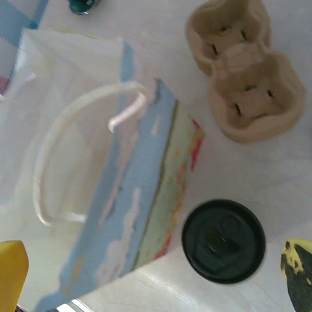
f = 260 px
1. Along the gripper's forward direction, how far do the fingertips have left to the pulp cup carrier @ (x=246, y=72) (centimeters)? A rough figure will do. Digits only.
28
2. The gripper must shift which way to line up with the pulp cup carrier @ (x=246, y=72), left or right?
right
